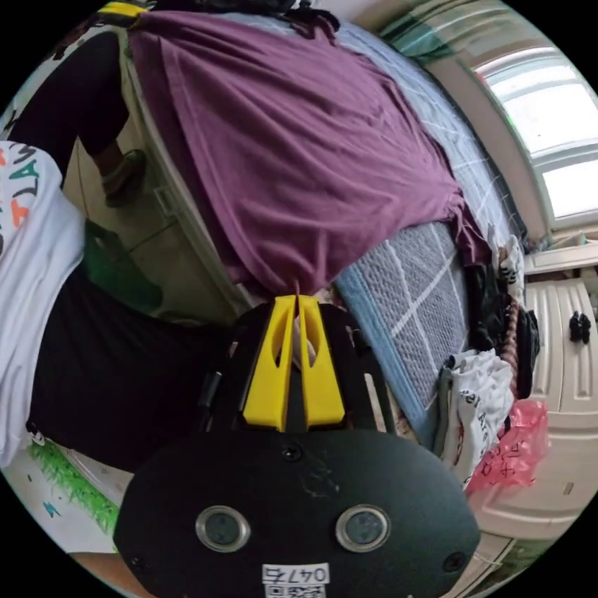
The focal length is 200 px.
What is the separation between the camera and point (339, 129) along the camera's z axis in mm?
227

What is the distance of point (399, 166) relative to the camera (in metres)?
0.285

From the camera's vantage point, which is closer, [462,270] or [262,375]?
[262,375]

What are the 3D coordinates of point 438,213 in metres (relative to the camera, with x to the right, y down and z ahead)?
(0.289, -0.178, 0.330)

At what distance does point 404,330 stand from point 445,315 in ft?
0.474

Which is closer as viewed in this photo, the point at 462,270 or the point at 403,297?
the point at 403,297

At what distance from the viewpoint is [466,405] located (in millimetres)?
241

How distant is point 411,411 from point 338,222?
304mm

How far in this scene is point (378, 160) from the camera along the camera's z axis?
258mm

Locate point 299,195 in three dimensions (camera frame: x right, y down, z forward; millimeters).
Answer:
(0, -109, 195)

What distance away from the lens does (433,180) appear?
1.162 ft

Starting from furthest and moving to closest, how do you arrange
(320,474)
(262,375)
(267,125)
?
(267,125), (262,375), (320,474)

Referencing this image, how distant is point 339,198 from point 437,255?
0.790 ft

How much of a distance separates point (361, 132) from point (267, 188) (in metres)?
0.221

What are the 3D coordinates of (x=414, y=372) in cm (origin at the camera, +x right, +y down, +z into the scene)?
(17.9, 11.3, 26.5)

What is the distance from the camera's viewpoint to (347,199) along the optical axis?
0.223m

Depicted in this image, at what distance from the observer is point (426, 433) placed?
27.6 cm

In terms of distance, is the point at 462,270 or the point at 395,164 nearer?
the point at 395,164

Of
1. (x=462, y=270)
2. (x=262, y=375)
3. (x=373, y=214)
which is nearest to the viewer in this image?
(x=262, y=375)

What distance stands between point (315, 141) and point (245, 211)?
0.456 ft

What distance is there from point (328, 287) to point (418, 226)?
0.225m

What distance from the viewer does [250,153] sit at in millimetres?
174

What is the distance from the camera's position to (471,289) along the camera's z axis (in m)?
0.370
